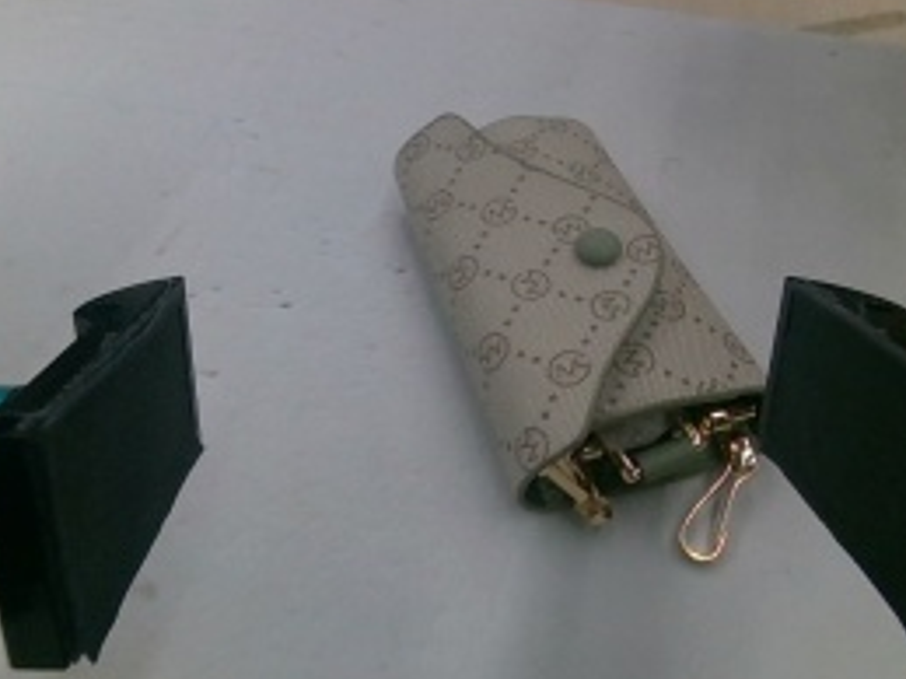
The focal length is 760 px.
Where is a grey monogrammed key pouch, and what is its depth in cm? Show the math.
Pixel: (599, 348)
Opposite edges: (461, 348), (669, 247)
Apparent size = √((669 - 461)² + (348 - 247)²) = 231 px
Physical size ≈ 5.1 cm
Depth = focal length · physical size / apparent size = 760 · 5.1 / 231 = 16.8 cm
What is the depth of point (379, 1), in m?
0.314
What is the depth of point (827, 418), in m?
0.093
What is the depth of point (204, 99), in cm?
26.8
